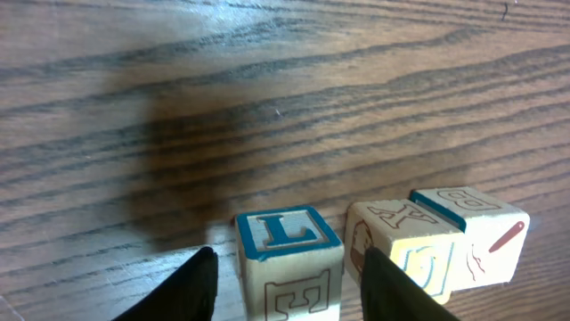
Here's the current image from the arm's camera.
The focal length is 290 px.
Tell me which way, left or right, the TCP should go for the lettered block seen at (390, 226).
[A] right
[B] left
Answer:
A
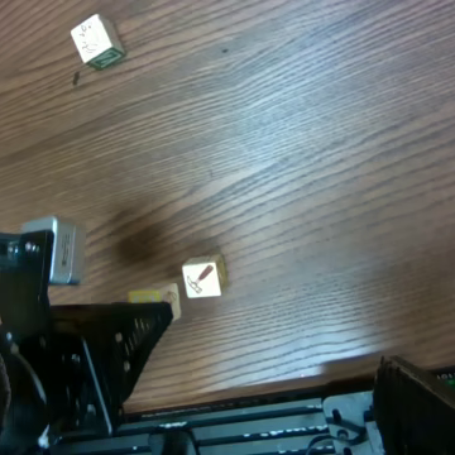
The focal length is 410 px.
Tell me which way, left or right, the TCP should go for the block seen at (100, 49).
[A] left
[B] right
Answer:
A
